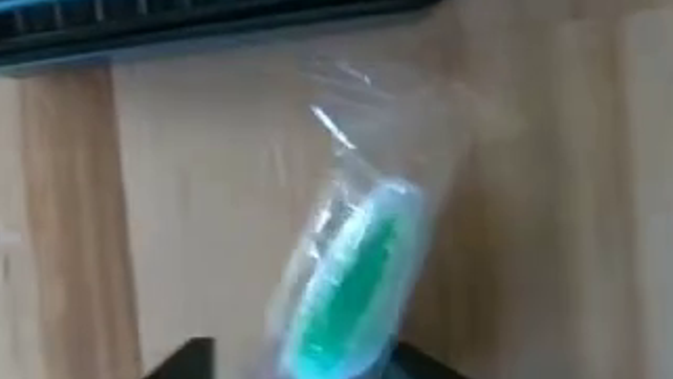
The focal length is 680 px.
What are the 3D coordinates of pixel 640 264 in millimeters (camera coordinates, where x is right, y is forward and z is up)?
(41, 99, -11)

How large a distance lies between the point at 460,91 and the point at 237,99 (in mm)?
32

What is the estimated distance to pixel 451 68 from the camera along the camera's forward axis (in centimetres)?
10.1

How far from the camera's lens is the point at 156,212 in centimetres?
10.4

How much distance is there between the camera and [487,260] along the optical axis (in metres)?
0.101

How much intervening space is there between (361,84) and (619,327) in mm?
50

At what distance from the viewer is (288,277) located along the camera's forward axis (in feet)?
0.337

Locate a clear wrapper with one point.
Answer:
(336,300)

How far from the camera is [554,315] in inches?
3.93

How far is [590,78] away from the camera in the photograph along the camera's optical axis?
0.327ft

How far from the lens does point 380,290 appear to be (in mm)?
100

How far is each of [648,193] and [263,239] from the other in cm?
5.4

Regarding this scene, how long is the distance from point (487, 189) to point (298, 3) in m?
0.037

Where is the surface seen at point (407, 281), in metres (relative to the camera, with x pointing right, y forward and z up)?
(0.010, 0.101, -0.014)

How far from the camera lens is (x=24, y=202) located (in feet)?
0.344
